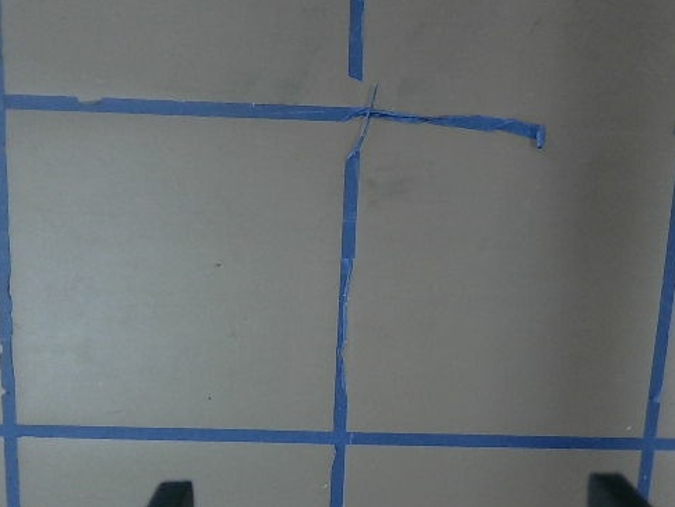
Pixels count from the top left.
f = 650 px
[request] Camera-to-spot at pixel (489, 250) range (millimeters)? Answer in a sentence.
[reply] I'd say 466 mm.
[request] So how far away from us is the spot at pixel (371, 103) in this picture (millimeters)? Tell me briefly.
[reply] About 447 mm.
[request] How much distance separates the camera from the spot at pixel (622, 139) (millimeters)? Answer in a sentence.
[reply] I'd estimate 455 mm.
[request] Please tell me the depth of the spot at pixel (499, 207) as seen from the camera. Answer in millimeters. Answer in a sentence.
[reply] It's roughly 461 mm from the lens.
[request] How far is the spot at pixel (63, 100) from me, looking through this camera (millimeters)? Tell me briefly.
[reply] About 440 mm from the camera.
